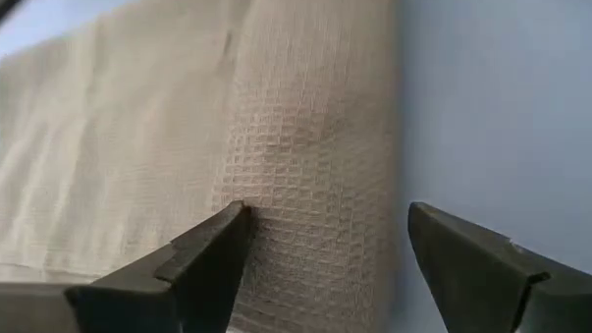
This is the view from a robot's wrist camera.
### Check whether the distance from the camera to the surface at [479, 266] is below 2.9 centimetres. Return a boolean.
false

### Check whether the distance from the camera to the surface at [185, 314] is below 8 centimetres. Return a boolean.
true

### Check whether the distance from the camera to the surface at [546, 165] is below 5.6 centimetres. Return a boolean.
false

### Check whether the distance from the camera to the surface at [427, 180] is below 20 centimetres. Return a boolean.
true

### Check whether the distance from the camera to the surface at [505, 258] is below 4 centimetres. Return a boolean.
false

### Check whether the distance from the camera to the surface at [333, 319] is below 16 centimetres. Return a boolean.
true

